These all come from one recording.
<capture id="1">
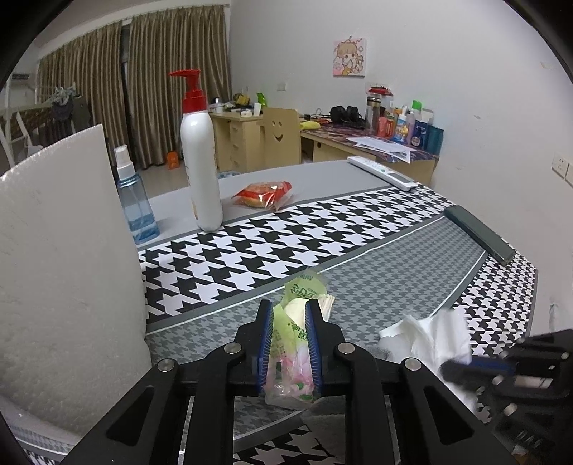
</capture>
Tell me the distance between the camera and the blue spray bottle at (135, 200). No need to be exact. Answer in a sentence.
I'd say 22 centimetres.

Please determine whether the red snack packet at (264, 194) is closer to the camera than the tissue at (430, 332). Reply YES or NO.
NO

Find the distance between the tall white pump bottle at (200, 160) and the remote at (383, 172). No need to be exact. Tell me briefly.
roughly 37 centimetres

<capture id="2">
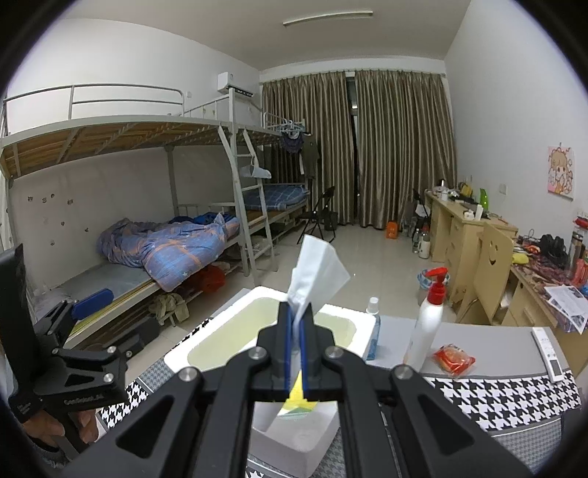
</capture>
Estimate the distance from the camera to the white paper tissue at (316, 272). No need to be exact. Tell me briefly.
About 12 centimetres.

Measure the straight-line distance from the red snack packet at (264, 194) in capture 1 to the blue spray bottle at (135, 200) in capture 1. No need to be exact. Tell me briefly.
Approximately 18 centimetres.

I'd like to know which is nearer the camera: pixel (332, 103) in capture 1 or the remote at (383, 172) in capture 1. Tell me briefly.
Closer: the remote at (383, 172) in capture 1

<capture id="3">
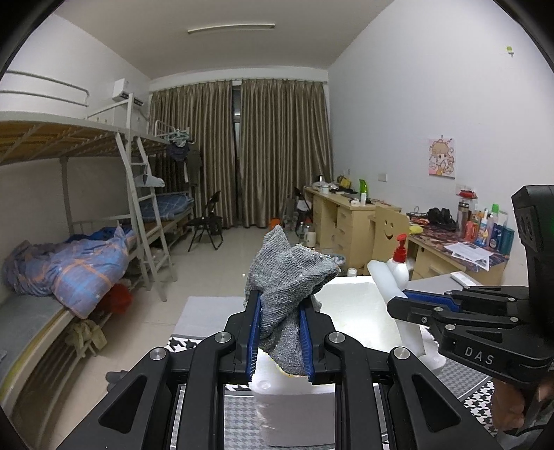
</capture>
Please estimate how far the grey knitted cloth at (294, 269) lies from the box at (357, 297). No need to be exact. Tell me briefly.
About 21 centimetres.

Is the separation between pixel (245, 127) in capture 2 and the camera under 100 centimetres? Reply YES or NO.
NO

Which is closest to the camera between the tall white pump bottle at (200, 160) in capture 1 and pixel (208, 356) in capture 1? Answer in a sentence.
The closer one is pixel (208, 356) in capture 1.

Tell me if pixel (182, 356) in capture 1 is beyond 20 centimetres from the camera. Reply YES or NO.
NO

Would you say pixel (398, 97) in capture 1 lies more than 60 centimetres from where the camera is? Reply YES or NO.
YES

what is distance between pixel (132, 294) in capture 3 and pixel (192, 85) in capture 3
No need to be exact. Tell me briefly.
About 354 centimetres.

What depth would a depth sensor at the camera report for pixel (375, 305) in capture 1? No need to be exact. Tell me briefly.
About 19 centimetres.

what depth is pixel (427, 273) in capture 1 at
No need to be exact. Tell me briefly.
About 22 centimetres from the camera.

